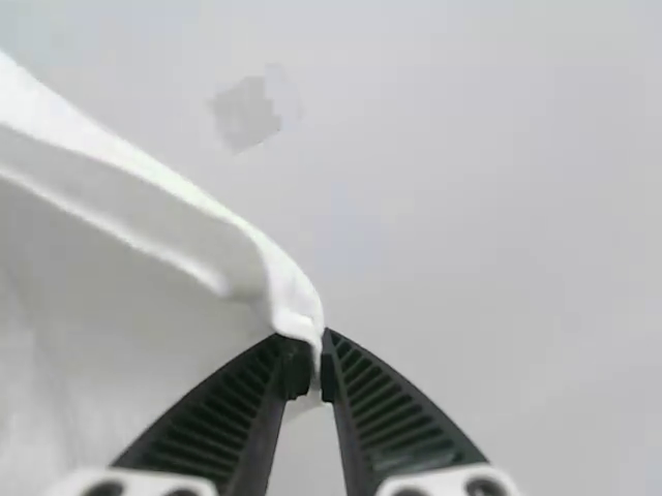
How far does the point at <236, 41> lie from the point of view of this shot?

Somewhere near 453 mm.

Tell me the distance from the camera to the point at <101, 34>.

It's about 439 mm away.

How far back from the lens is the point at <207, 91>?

It's roughly 453 mm from the lens.

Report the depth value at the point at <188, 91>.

It's about 454 mm away.

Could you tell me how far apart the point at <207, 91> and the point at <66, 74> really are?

It's about 129 mm.

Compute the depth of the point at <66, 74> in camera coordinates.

Estimated at 437 mm.

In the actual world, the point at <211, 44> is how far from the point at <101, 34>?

roughly 100 mm

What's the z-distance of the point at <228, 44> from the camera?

It's roughly 452 mm from the lens.

